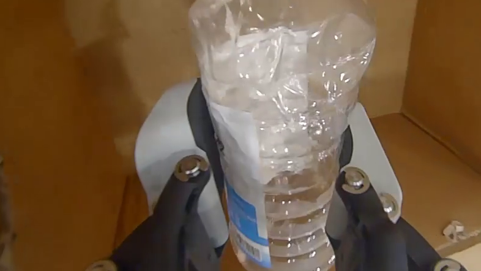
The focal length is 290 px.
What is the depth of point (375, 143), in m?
0.109
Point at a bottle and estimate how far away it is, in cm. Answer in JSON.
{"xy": [284, 39], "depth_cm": 8.2}
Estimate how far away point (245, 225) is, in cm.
12.4
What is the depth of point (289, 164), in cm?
10.5
